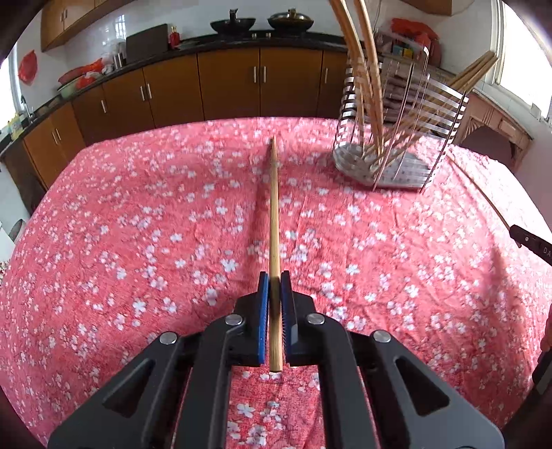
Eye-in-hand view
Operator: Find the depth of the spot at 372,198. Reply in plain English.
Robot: It's about 20.4cm away.
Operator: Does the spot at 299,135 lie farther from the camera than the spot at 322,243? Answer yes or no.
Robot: Yes.
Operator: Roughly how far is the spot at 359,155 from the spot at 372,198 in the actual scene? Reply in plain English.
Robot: About 6.8cm apart.
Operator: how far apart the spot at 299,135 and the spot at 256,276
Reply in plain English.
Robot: About 21.9cm, straight-line.
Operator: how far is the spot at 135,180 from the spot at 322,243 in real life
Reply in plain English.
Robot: It comes to 22.8cm.
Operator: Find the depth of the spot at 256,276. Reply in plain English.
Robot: Approximately 14.6cm.
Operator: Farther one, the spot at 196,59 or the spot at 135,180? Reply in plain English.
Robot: It would be the spot at 196,59.
